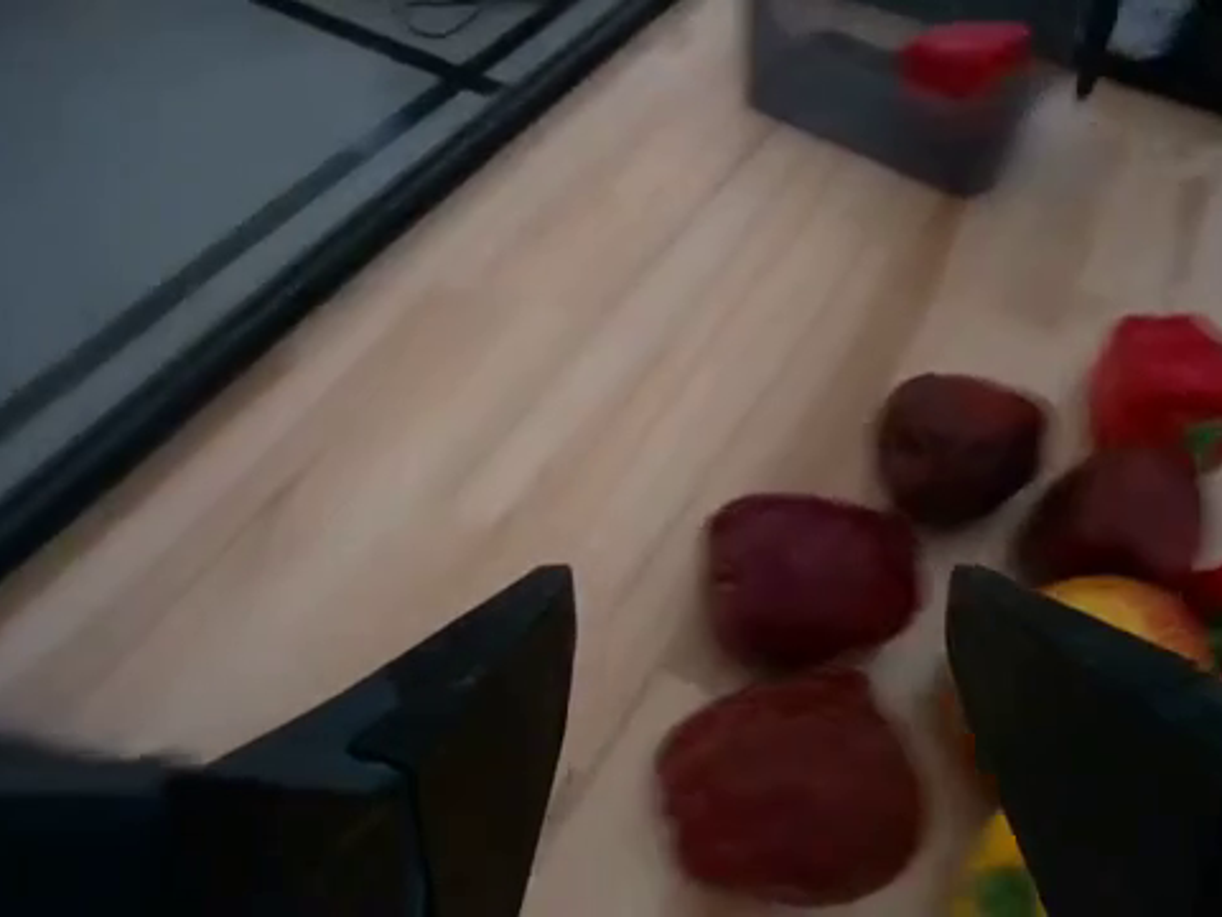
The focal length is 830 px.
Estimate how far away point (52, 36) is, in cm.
185.1
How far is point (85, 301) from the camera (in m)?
1.441
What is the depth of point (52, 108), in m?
1.719
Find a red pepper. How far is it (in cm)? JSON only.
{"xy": [966, 54], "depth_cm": 43.8}
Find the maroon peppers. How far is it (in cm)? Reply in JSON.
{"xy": [785, 780], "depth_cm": 24.0}
